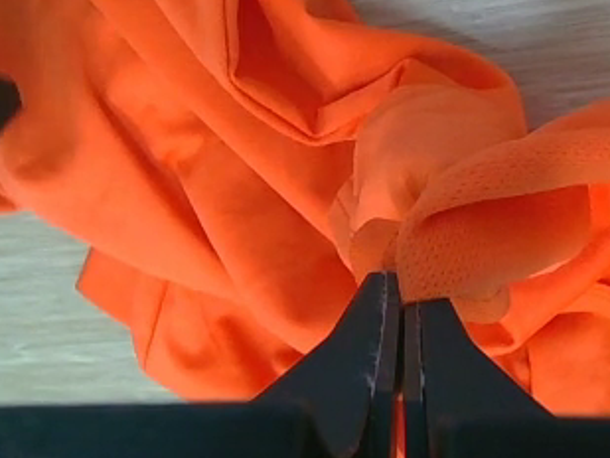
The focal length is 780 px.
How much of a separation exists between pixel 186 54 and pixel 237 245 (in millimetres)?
72

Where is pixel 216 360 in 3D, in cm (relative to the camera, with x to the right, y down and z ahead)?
(-3.6, 5.5, 33.7)

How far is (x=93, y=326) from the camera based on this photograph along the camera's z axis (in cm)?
38.9

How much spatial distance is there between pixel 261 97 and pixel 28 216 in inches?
6.39

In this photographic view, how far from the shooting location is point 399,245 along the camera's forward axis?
138 millimetres

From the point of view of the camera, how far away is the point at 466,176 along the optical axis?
139mm

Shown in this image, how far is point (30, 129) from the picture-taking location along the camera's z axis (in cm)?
31.8

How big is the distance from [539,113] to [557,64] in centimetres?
1.9

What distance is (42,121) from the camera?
0.318m

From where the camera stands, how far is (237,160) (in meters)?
0.296

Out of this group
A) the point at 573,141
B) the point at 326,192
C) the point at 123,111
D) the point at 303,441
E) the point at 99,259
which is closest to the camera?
the point at 303,441

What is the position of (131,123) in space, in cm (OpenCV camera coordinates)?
(-6.6, -4.1, 31.1)

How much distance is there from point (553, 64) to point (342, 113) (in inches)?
3.07

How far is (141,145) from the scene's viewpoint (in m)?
0.312

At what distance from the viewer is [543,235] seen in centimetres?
15.3

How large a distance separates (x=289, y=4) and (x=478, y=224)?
14.4 centimetres

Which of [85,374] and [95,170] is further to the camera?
[85,374]

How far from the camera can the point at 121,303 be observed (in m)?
0.364

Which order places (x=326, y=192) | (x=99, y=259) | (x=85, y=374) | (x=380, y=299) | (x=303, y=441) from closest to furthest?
(x=303, y=441)
(x=380, y=299)
(x=326, y=192)
(x=99, y=259)
(x=85, y=374)

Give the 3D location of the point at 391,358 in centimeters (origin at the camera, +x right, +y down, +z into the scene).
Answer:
(1.1, 1.7, 10.0)

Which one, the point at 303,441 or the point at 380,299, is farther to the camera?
the point at 380,299

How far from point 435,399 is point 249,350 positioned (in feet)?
0.846

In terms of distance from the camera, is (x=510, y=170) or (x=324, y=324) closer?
(x=510, y=170)
